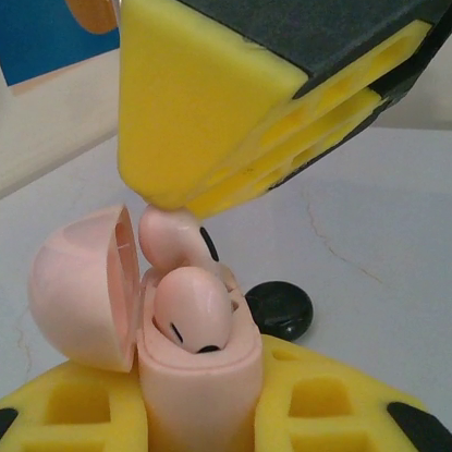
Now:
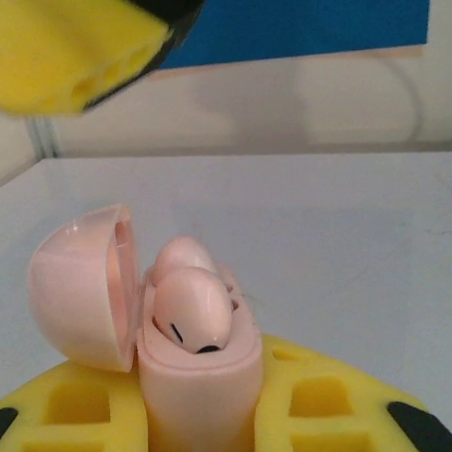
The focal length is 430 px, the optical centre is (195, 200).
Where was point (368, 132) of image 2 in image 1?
out of view
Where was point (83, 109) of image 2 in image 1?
moved
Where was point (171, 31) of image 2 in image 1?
moved
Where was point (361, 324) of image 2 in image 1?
out of view
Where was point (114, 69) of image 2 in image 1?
moved
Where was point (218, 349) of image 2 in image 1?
on the gripper
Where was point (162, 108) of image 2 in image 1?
hidden
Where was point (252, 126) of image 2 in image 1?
hidden
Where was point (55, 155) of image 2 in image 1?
hidden
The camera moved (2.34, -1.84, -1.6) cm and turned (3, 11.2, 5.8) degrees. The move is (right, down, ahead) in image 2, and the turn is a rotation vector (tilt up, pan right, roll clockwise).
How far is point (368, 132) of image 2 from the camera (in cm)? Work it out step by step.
Match in image 1: out of view, so can't triangulate
Depth ≈ 62.6 cm
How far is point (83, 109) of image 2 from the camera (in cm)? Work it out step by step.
Match in image 1: it moved, so can't triangulate
Depth ≈ 13.8 cm
